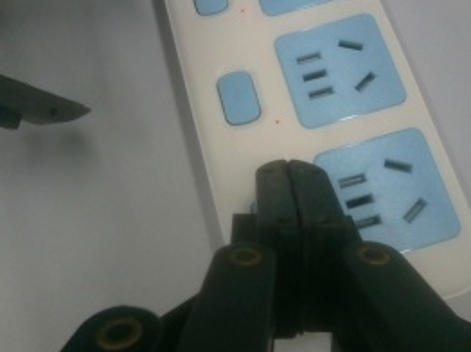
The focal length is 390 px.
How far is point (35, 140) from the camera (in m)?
0.16
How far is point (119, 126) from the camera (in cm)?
15.7
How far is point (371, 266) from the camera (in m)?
0.07
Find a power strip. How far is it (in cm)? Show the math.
Position in the image: (340, 87)
Endpoints: (204, 149), (418, 95)
Apparent size = √((418 - 204)² + (149 - 95)²) = 221 px
Real size ≈ 6.9 cm
Depth = focal length × real size / apparent size = 390 × 6.9 / 221 = 12.2 cm
